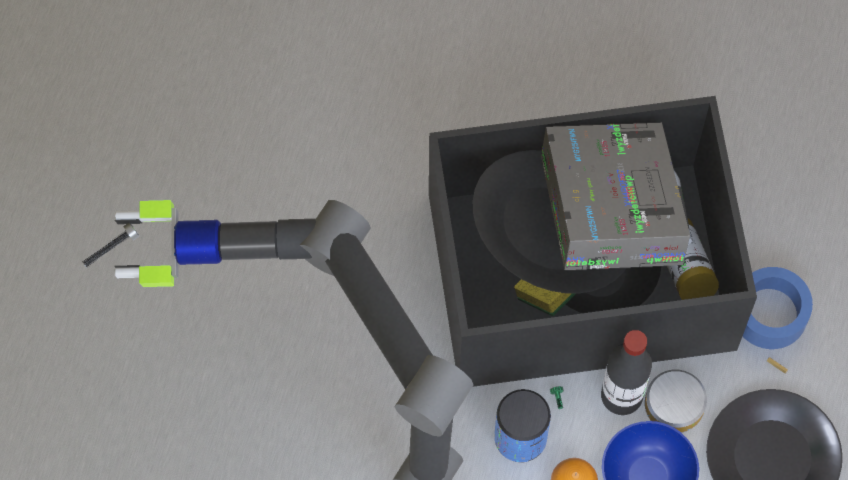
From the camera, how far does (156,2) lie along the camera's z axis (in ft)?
12.107

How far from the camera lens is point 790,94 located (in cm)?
363.7

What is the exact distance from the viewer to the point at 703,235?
11.649ft

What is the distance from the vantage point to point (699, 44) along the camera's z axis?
366.7 cm

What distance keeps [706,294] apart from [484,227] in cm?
33.3

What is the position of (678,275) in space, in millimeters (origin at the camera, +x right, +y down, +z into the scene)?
(352, 49, 3392)

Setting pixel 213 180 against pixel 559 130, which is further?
pixel 213 180

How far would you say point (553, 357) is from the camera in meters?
3.398

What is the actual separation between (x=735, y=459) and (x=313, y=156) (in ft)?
2.476

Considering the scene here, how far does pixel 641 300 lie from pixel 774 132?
0.349 meters

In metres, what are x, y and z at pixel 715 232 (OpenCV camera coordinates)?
(0.413, -0.011, 3.480)

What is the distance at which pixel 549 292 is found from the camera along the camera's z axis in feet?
11.183

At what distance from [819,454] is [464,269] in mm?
566

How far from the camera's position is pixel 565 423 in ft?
11.313

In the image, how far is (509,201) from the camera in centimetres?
337.6

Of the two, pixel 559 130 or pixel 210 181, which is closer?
pixel 559 130
